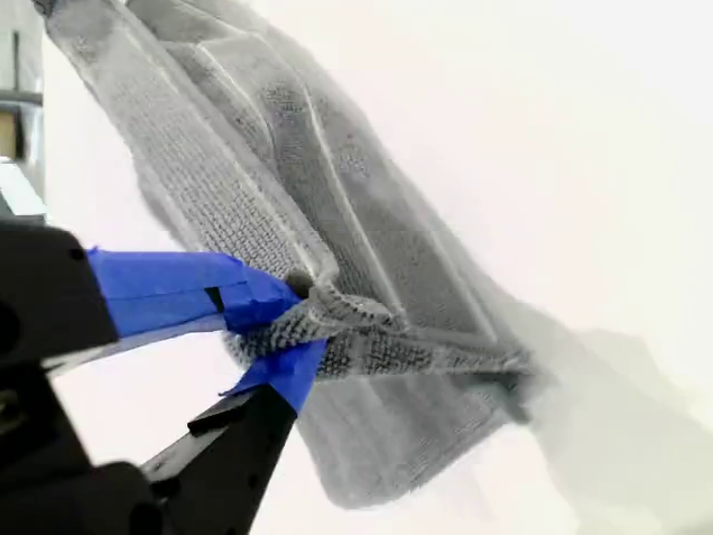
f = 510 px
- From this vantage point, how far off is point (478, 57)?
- 17.7 centimeters.
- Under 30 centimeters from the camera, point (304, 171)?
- Yes.
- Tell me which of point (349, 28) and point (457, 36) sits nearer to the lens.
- Point (457, 36).
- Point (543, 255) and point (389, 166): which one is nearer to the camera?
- Point (543, 255).
